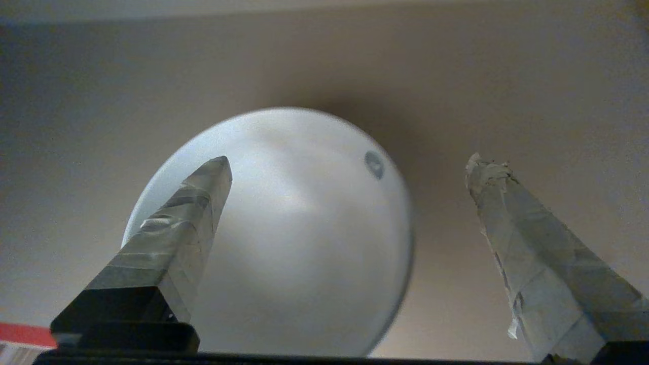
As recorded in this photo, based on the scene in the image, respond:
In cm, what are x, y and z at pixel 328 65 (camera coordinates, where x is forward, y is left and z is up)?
(24.1, -0.1, 8.7)

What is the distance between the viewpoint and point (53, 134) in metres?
0.255

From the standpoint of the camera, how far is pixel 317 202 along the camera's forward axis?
179mm

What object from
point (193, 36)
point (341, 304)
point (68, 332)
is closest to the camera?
point (68, 332)

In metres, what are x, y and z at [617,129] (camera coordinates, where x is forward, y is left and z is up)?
(0.187, -0.169, 0.032)

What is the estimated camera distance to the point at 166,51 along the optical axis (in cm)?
27.3

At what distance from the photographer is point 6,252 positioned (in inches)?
8.49

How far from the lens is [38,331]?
7.26 inches

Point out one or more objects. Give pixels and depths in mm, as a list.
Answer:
- dish (304, 238): 182 mm

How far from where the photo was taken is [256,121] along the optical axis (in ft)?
0.518

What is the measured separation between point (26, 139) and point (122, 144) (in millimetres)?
93

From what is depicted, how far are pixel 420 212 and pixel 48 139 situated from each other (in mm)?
284

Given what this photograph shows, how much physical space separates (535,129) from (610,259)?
81 mm

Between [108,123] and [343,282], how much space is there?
216 mm

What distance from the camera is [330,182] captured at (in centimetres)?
16.8

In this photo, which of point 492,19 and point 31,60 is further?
point 31,60

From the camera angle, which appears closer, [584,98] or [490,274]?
[490,274]

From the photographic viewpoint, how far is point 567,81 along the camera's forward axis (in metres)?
0.207
